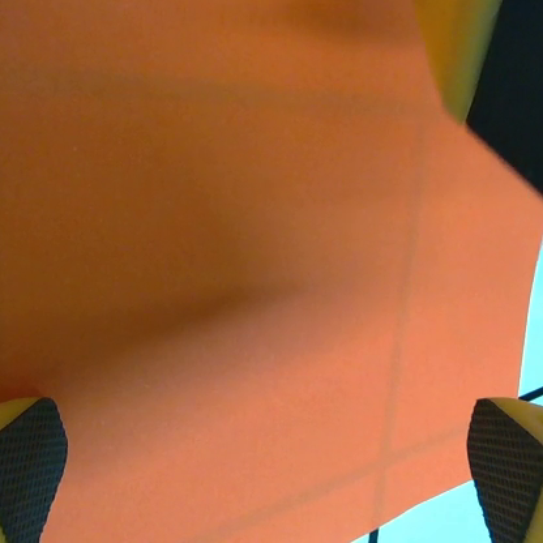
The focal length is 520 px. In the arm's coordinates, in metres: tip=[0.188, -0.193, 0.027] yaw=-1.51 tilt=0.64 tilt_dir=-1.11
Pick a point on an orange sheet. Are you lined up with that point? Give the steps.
Orange sheet: pixel (163, 189)
Going straight down, the gripper lands at: (207, 373)
Gap right in the picture ≈ -0.009 m
Gap up in the picture ≈ 0.041 m
Picture right, in the arm's axes = (cos(yaw), sin(yaw)) = (cos(-1.51), sin(-1.51)) = (0.061, -0.998)
Picture up, in the arm's axes = (-sin(yaw), cos(yaw)) = (0.998, 0.061)
Move = gap right × picture right + gap up × picture up = -0.009 × (0.061, -0.998) + 0.041 × (0.998, 0.061) = (0.040, 0.011) m
Target = tip + move = (0.188, -0.193) + (0.040, 0.011) = (0.228, -0.182) m
Distance to move = √(0.040² + 0.011²) = 0.041 m
Lined up (within 0.02 m)? 0.041 ≥ 0.02, so no
